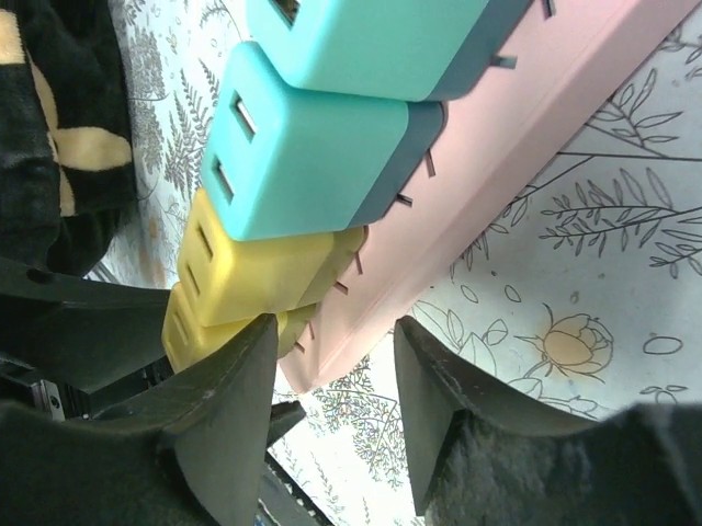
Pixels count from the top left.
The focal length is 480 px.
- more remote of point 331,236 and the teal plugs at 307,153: point 331,236
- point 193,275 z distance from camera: 13.9 cm
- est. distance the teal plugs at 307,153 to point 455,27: 3.6 cm
